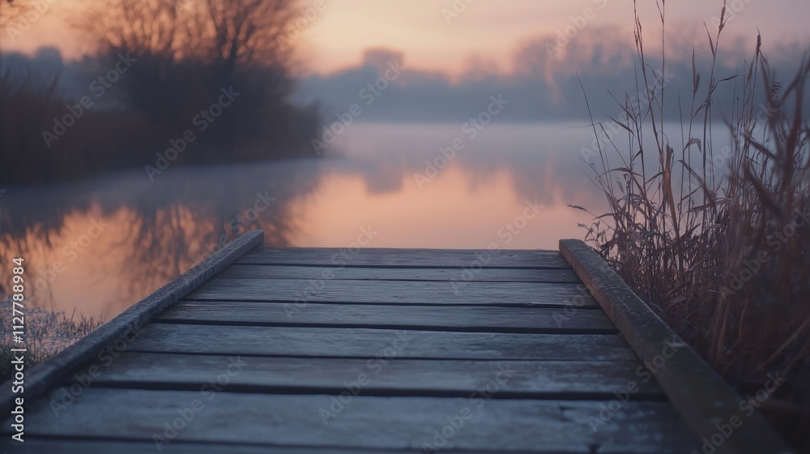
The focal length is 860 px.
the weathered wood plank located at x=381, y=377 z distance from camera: 1.8 metres
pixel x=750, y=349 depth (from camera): 1.8 metres
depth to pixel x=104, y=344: 1.9 metres
